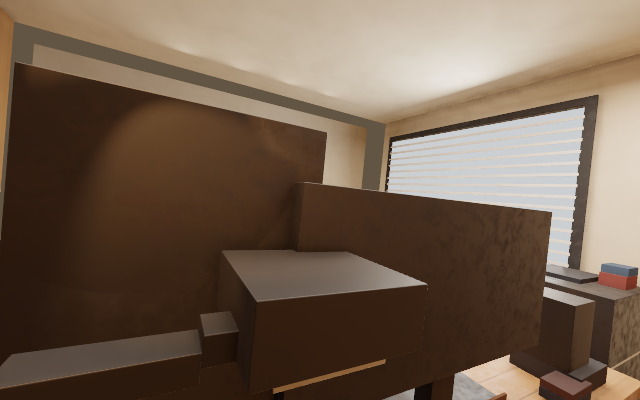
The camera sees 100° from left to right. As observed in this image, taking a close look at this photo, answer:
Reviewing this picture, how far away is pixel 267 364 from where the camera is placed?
292mm

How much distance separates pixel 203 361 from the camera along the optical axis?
31.8 centimetres

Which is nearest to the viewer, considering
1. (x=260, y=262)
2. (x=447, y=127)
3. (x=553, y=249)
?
(x=260, y=262)

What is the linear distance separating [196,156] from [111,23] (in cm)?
251.8

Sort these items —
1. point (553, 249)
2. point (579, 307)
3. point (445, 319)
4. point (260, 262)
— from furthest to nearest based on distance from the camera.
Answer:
1. point (553, 249)
2. point (579, 307)
3. point (445, 319)
4. point (260, 262)

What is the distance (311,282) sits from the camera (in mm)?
360

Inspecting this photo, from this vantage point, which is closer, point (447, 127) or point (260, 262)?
point (260, 262)

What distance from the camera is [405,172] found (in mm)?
3635

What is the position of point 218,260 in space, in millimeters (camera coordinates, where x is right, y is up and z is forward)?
(-192, -115, 516)

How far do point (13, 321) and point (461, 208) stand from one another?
934 mm

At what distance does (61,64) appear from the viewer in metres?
2.759

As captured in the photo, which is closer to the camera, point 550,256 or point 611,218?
point 611,218

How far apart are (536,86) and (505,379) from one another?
2439mm

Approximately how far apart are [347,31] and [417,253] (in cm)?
182.3

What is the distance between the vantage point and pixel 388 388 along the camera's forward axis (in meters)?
0.677

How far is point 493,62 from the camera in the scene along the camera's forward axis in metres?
2.155

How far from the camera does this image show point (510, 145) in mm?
2515

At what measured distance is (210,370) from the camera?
1.708 ft

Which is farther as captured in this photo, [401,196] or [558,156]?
[558,156]

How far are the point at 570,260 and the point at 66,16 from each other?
4.283 metres

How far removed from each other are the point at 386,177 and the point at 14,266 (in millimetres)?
3848

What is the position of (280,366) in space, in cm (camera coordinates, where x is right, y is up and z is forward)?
(-4.3, -18.3, 29.9)

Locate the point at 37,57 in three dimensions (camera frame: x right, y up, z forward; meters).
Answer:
(-2.776, 1.400, 2.674)
